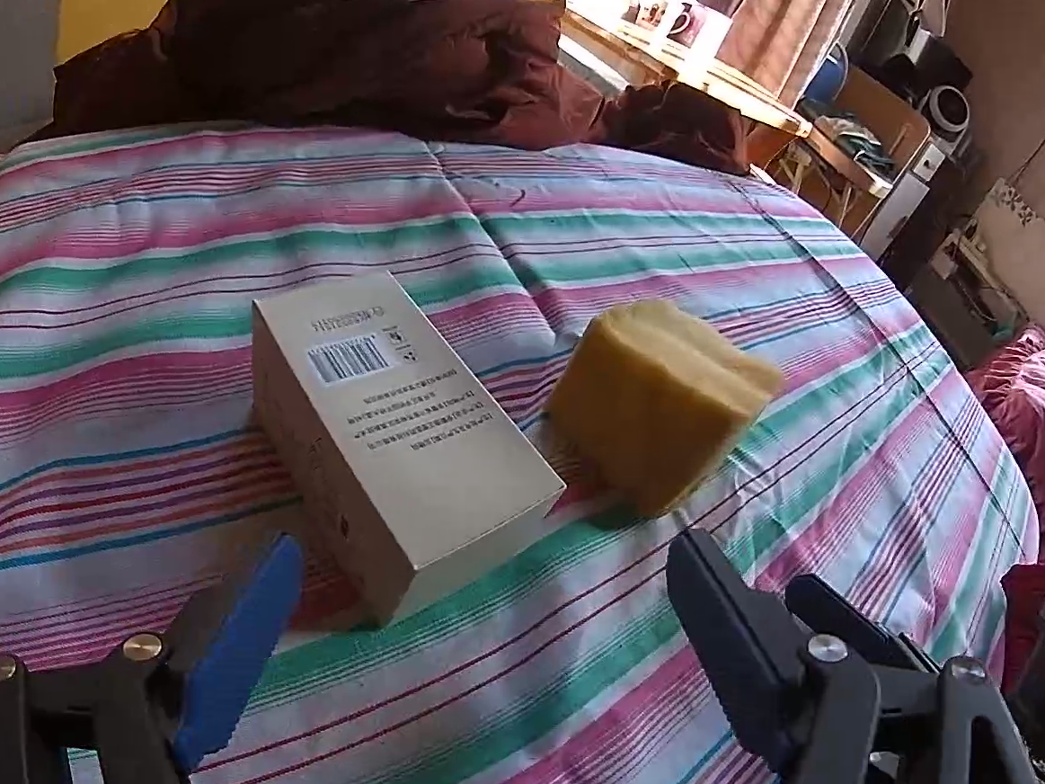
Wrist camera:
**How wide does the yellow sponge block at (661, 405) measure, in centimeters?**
about 7.0 cm

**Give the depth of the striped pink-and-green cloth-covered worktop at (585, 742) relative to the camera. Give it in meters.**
about 0.143 m

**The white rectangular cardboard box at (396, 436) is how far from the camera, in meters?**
about 0.143 m

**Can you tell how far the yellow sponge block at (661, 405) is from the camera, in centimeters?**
about 19.0 cm

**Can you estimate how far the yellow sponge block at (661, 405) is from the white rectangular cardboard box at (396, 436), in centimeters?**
about 9.9 cm

